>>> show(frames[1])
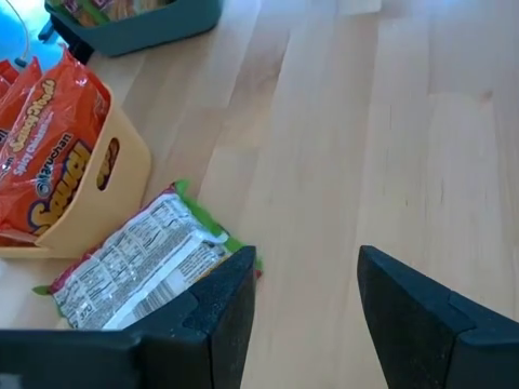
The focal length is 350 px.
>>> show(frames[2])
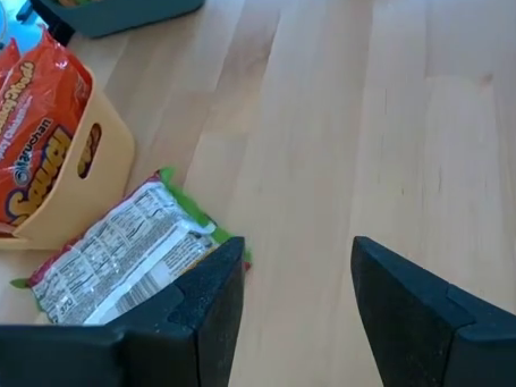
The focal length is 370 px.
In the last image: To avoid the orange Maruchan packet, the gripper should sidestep right.
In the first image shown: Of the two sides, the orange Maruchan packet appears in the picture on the left.
